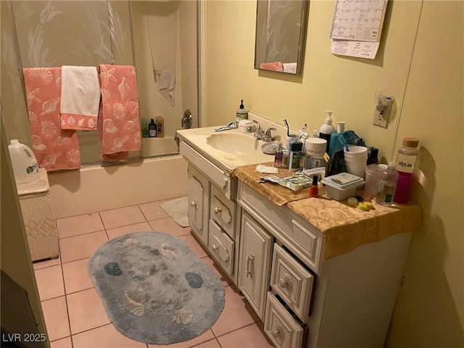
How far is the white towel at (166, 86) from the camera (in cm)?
330.3
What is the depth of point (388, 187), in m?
1.313
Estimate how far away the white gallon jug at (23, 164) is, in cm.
212.7
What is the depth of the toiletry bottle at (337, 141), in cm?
147.3
